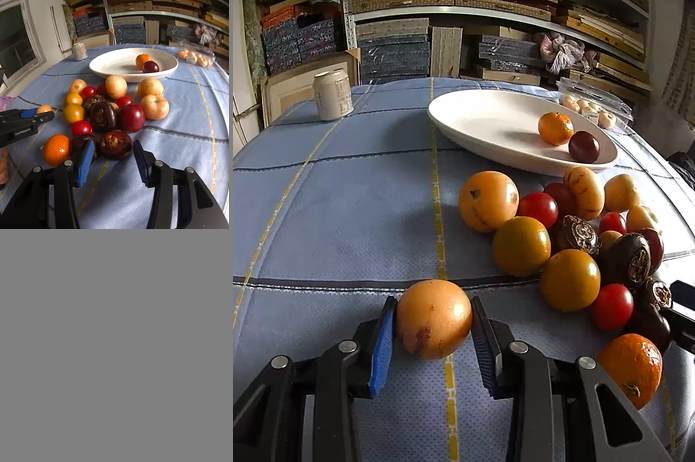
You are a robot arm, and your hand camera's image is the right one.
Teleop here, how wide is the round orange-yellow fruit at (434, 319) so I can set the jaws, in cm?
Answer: 3.6 centimeters wide.
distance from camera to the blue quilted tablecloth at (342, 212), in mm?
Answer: About 188 millimeters.
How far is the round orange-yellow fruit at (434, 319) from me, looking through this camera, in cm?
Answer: 9.9 centimeters or so.
